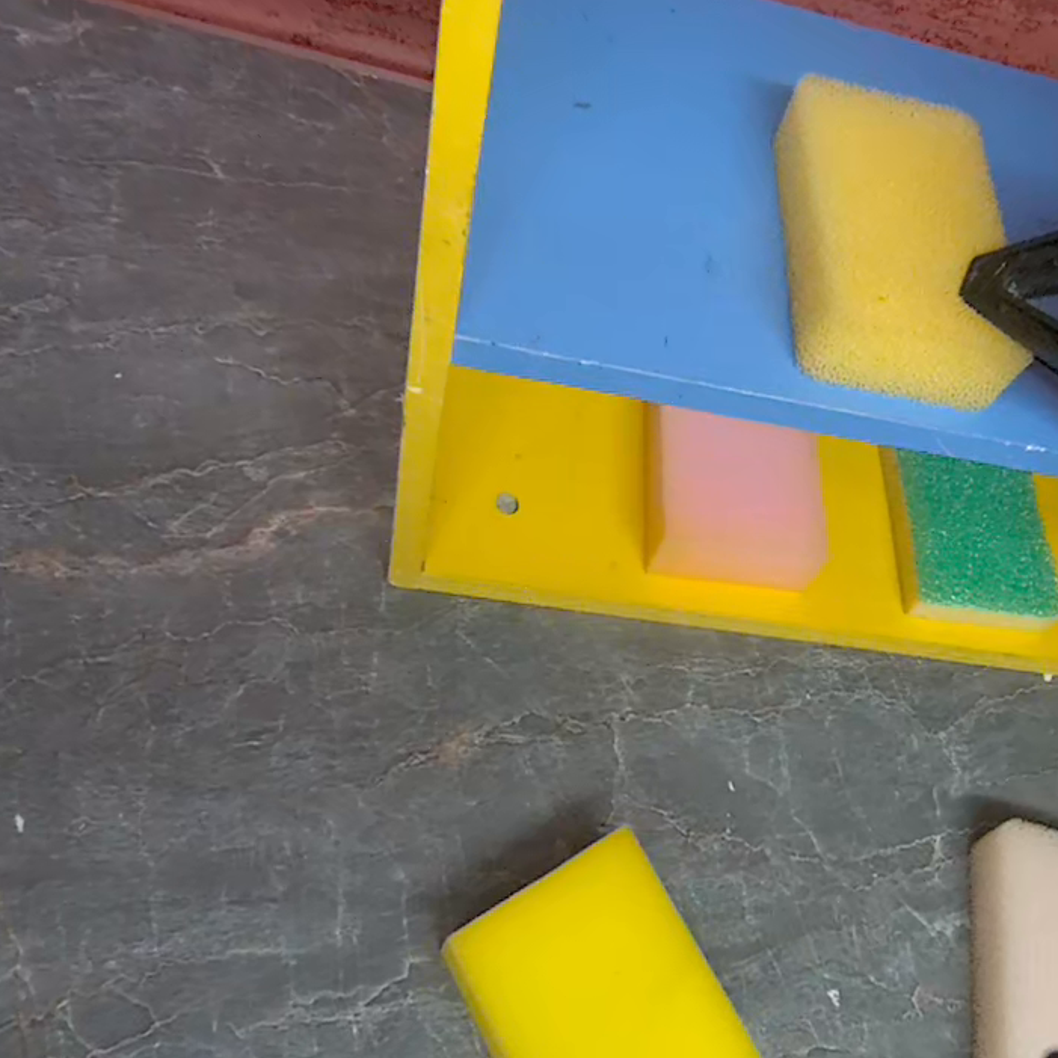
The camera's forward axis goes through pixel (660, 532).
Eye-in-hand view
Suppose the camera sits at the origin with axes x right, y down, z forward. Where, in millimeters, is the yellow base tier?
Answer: (-50, -34, 445)
